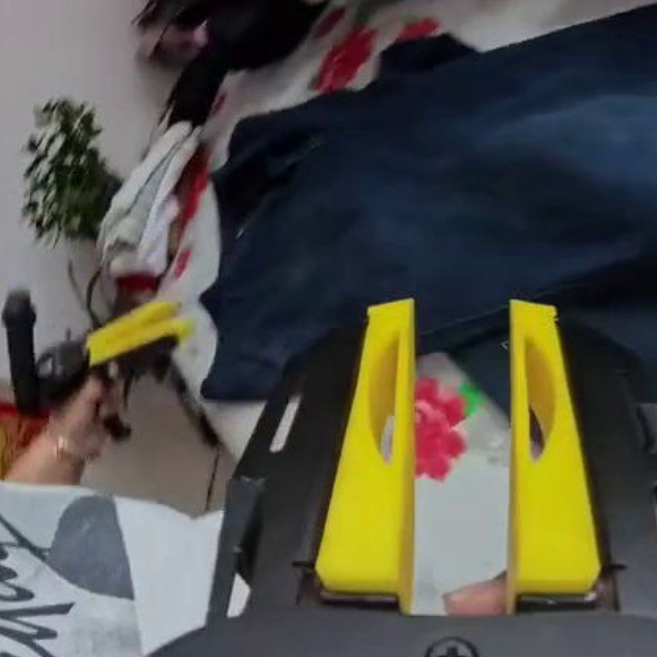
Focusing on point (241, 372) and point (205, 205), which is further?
point (205, 205)

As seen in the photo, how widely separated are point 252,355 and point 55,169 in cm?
99.0

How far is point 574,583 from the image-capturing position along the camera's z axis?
0.170 ft

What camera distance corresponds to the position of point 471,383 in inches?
10.79

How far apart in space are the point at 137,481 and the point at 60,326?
71.3 cm

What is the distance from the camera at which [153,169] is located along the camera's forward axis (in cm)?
86.0

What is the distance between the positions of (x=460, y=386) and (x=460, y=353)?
22mm

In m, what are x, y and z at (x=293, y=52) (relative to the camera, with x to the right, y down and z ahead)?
(-0.086, -0.496, 0.726)

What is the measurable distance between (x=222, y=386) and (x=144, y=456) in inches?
58.27

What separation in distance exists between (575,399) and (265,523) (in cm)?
6.3

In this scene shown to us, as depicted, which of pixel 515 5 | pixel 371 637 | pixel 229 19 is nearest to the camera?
pixel 371 637

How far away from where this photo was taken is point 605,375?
0.259ft

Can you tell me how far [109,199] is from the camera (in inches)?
42.32

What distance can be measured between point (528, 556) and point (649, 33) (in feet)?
1.07

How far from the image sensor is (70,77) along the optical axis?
125.8 cm

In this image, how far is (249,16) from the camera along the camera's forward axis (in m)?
0.62

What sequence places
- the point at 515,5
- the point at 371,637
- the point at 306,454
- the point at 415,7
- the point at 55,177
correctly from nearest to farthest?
the point at 371,637
the point at 306,454
the point at 515,5
the point at 415,7
the point at 55,177

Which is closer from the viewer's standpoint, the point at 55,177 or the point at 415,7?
the point at 415,7

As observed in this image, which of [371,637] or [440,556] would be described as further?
[440,556]

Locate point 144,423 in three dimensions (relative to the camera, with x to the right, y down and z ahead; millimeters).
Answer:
(-747, 369, 1714)

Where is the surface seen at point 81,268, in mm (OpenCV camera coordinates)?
(-834, -189, 1389)

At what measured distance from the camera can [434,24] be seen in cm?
42.5

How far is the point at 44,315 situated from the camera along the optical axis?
1417 millimetres
